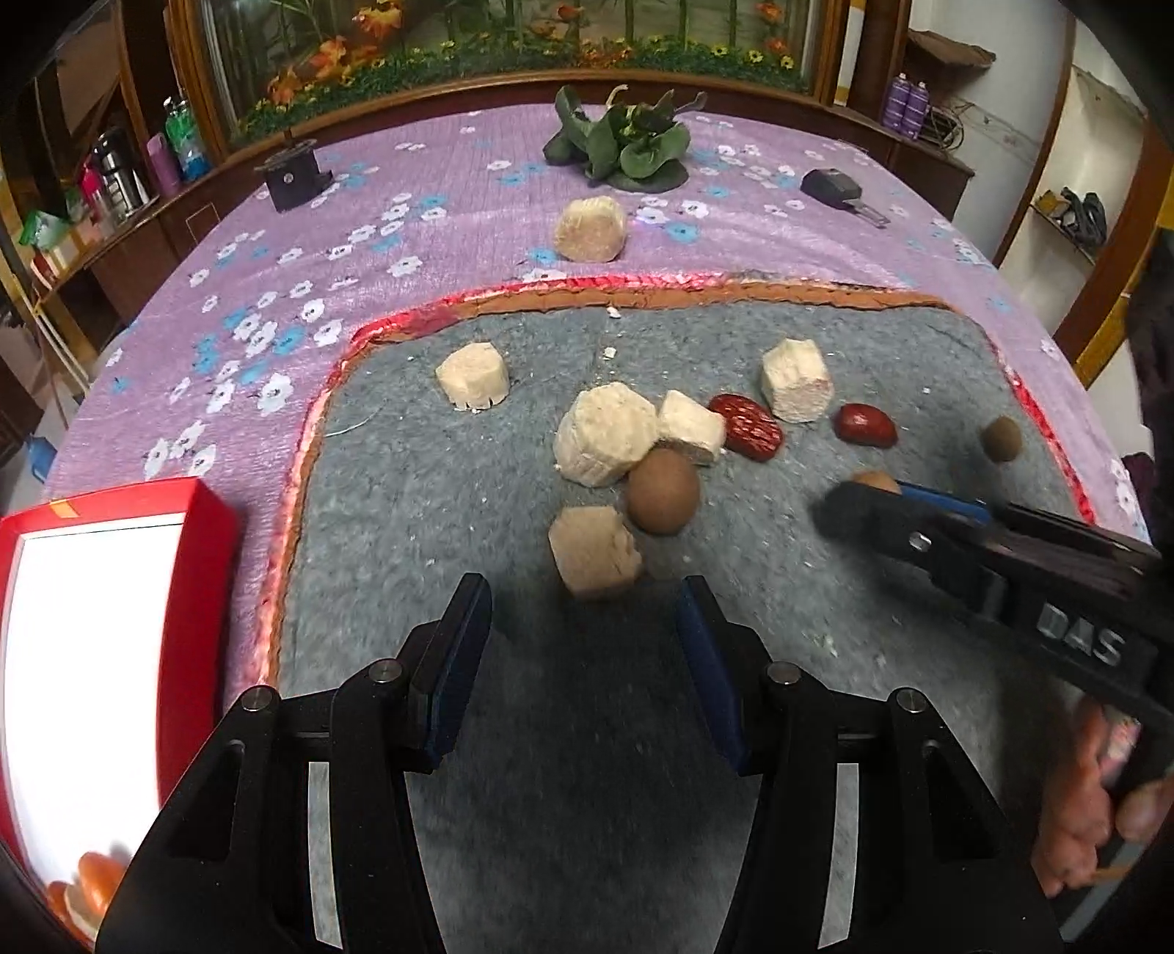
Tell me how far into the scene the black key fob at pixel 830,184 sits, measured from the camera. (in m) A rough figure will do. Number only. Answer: 0.29
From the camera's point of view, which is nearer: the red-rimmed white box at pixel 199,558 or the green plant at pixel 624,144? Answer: red-rimmed white box
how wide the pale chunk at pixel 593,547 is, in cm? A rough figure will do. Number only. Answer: 2
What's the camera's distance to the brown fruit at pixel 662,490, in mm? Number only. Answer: 131
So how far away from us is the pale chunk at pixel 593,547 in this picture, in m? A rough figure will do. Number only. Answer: 0.12
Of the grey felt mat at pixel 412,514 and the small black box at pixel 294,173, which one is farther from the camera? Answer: small black box
